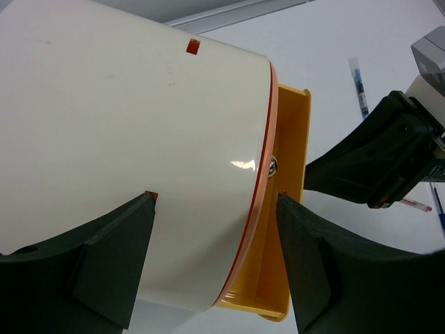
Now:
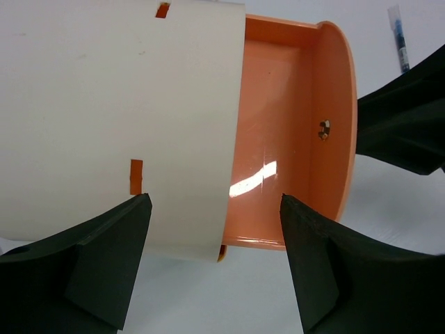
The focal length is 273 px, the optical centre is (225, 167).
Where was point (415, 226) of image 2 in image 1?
hidden
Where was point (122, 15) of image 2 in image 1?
[152, 46]
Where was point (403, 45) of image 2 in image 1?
[362, 91]
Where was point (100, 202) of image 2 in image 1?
hidden
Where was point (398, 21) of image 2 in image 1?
[357, 70]
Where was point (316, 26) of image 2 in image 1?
moved
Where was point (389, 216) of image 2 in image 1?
hidden
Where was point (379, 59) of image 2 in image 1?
[344, 101]
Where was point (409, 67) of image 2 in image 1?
[368, 109]
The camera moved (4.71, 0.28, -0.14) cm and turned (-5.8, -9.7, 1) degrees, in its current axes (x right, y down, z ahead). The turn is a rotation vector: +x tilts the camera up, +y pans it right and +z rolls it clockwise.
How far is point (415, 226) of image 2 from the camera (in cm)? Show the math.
In image 1: hidden, so can't triangulate
Depth by eye ≈ 42.3 cm
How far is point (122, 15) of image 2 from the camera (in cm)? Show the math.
In image 1: (152, 46)
Lens distortion: small
With the camera's turn undone = (152, 46) rotated by (5.8, 9.7, -1) degrees = (195, 17)
Parallax in x = 195 − 122 = 73 px
Pixels from centre = 195 − 225 = -30 px
Depth = (focal length × move right − pixels from centre × move ahead) / parallax = (273 × 4.71 − (-30) × (-0.14)) / 73 = (1285.83 − 4.2) / 73 = 1281.63 / 73 = 17.6 cm
